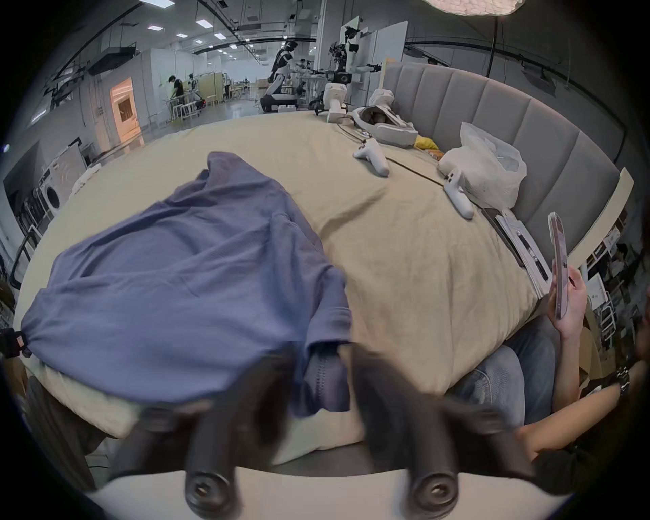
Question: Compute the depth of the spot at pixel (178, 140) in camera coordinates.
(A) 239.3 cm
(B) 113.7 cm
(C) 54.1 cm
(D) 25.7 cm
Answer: (C) 54.1 cm

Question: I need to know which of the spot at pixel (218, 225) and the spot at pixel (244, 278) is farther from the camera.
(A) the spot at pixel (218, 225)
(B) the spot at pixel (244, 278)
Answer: (A) the spot at pixel (218, 225)

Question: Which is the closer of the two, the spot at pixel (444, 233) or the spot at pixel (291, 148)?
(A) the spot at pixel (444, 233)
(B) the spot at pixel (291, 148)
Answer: (A) the spot at pixel (444, 233)

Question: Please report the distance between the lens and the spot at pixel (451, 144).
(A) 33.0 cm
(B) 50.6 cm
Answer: (B) 50.6 cm

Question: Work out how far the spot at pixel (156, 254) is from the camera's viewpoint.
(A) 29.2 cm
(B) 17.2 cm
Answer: (B) 17.2 cm

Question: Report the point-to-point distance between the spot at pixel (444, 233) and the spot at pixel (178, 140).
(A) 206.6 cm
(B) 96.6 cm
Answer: (B) 96.6 cm

